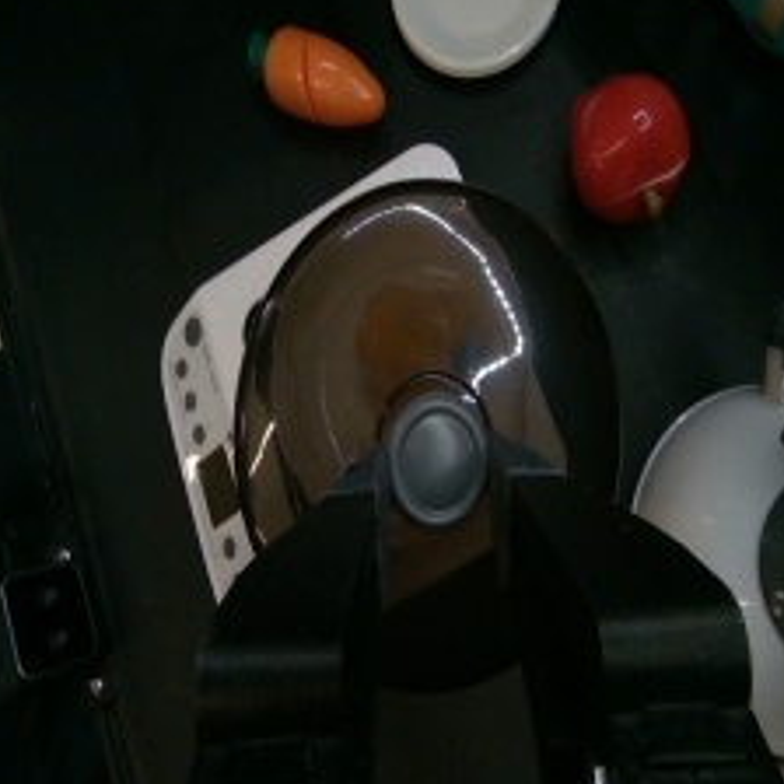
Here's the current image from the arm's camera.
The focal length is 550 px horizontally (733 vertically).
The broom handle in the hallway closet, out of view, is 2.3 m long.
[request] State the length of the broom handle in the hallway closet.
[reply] 2.3 m
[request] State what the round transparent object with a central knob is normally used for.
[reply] It is normally used to cover a pot or pan during cooking.
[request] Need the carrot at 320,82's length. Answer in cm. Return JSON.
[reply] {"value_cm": 9.0}
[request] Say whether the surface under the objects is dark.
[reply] Yes, it is dark.
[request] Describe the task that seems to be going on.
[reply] The gripper seems to be handling a clear round lid by its knob.
